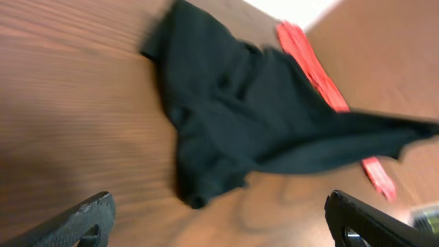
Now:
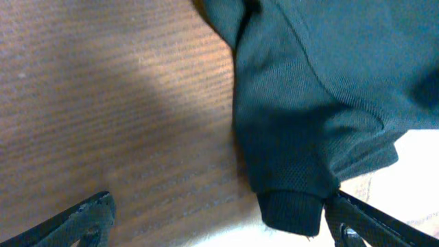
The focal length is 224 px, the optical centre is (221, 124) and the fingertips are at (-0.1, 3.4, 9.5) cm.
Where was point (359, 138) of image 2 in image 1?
[230, 171]
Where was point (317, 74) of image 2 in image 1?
[214, 142]
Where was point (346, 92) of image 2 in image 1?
[224, 152]
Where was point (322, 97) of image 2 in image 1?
[213, 152]
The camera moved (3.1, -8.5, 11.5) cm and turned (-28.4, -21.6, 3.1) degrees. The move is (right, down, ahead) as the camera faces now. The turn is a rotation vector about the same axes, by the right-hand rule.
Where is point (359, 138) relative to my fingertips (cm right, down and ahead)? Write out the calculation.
In image 1: (230, 171)
Lens distortion: small
With the camera's turn undone = (230, 171) rotated by (28.4, 21.6, -3.1) degrees = (323, 52)
Parallax in y = 52 - 138 = -86 px
Pixels from centre = 52 - 124 = -72 px
Depth = (focal length × move down - pixels from centre × move ahead) / parallax = (224 × (-8.5) - (-72) × 11.5) / (-86) = (-1904 - (-828)) / (-86) = -1076 / (-86) = 12.5 cm
Right of the camera = (x - centre x) × depth / focal length = (359 - 221) × 12.5 / 224 = 7.7 cm
Down from the camera = (y - centre y) × depth / focal length = (138 - 124) × 12.5 / 224 = 0.8 cm
From the fingertips = (right, down, depth) - fingertips = (7.7, 0.8, 12.5) - (-0.1, 3.4, 9.5) = (7.8, -2.6, 3.0) cm
Between the fingers? no
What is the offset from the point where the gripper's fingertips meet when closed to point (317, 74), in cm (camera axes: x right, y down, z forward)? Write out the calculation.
In image 1: (214, 142)
Lens distortion: small
With the camera's turn undone = (214, 142) rotated by (28.4, 21.6, -3.1) degrees = (305, 19)
Parallax in y = 19 - 74 = -55 px
Pixels from centre = 19 - 124 = -105 px
Depth = (focal length × move down - pixels from centre × move ahead) / parallax = (224 × (-8.5) - (-105) × 11.5) / (-55) = (-1904 - (-1207.5)) / (-55) = -696.5 / (-55) = 12.7 cm
Right of the camera = (x - centre x) × depth / focal length = (317 - 221) × 12.7 / 224 = 5.4 cm
Down from the camera = (y - centre y) × depth / focal length = (74 - 124) × 12.7 / 224 = -2.8 cm
From the fingertips = (right, down, depth) - fingertips = (5.4, -2.8, 12.7) - (-0.1, 3.4, 9.5) = (5.5, -6.2, 3.2) cm
Between the fingers? no
